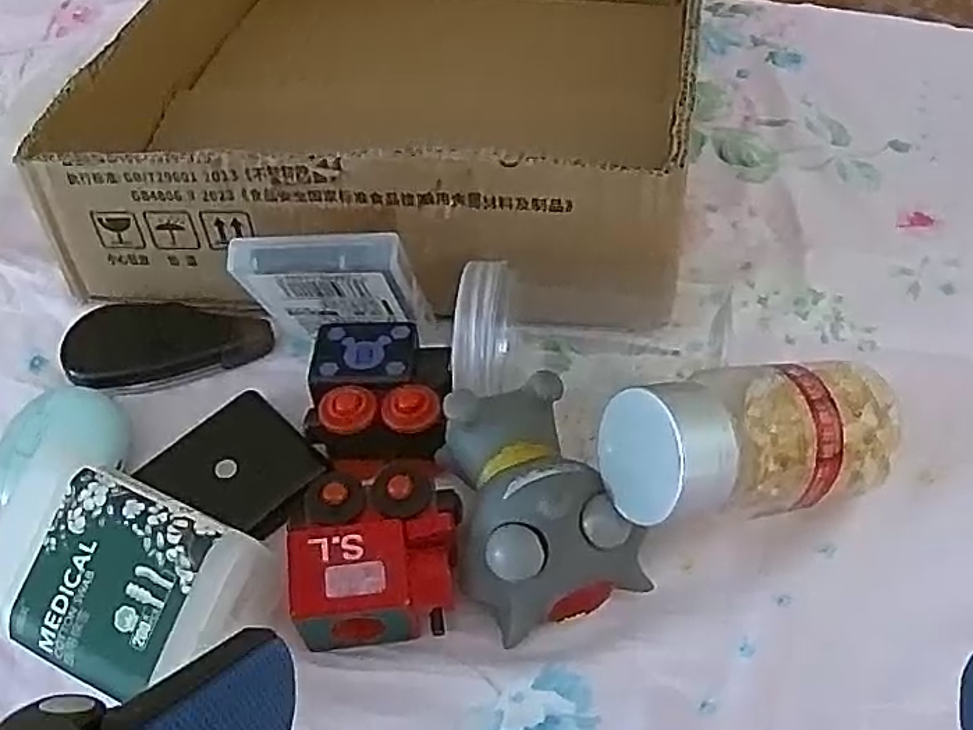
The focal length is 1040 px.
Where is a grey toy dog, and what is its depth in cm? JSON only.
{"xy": [544, 546], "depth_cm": 29.5}
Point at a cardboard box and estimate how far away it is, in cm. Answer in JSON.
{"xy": [468, 75], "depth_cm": 47.9}
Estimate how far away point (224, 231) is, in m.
0.36
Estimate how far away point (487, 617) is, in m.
0.32
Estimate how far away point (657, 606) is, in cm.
32.0
